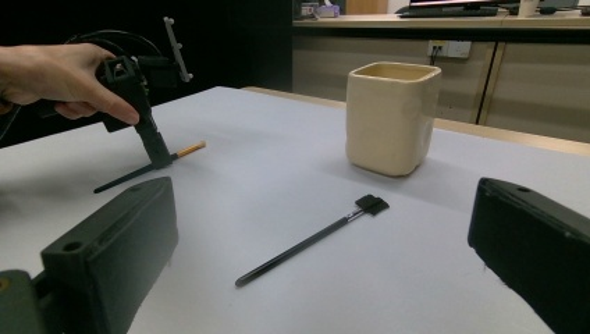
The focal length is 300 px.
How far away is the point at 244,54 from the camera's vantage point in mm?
1585

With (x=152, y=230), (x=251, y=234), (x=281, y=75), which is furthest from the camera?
(x=281, y=75)

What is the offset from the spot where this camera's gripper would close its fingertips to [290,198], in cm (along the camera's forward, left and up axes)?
(20.7, 1.3, -2.7)

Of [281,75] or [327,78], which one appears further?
[327,78]

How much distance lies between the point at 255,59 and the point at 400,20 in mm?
717

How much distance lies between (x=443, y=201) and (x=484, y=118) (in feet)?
4.42

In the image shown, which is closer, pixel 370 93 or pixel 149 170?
pixel 370 93

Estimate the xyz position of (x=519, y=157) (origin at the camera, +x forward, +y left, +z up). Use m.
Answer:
(0.367, -0.276, 0.010)

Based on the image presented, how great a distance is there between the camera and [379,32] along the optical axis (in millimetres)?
1143

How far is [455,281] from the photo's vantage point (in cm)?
21.6

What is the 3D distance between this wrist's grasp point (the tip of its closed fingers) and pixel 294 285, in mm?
137

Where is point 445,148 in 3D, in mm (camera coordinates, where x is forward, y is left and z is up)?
(402, -202, 24)

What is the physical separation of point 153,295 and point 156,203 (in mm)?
183

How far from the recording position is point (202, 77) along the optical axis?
4.990ft

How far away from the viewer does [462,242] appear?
0.25 meters

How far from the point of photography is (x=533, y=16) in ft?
4.02

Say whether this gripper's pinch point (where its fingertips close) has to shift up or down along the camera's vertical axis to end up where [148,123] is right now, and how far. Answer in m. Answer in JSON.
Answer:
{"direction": "up", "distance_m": 0.056}

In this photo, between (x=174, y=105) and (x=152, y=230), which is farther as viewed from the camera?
(x=174, y=105)

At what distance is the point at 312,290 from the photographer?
217 millimetres

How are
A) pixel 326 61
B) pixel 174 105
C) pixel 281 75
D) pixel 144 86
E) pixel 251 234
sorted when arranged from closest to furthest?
pixel 251 234
pixel 144 86
pixel 174 105
pixel 281 75
pixel 326 61

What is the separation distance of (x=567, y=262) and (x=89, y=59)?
0.40 metres

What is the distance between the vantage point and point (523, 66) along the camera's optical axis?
123.3 centimetres

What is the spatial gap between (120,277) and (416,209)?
10.90 inches

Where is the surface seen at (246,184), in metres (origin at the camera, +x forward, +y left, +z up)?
(0.348, 0.055, -0.021)

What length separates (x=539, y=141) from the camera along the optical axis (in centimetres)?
45.1

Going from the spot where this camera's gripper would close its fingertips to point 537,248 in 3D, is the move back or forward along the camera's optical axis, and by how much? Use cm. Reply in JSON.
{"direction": "back", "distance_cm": 4.5}

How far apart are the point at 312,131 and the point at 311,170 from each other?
0.12 m
